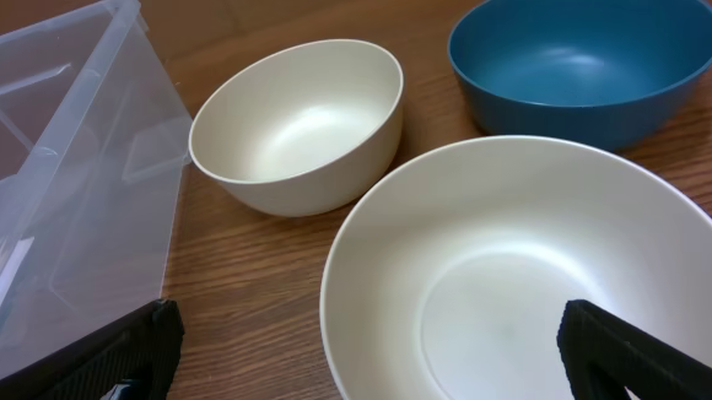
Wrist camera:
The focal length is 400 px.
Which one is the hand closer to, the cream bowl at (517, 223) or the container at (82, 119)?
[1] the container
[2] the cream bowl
[2] the cream bowl
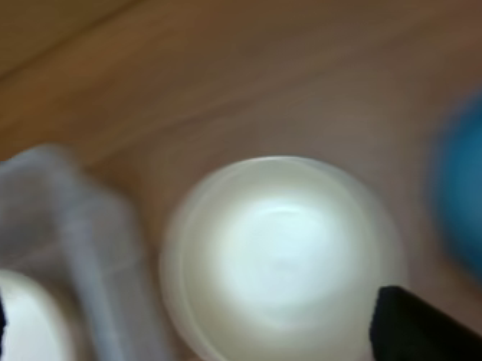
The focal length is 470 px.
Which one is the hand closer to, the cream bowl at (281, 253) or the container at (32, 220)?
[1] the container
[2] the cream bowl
[2] the cream bowl
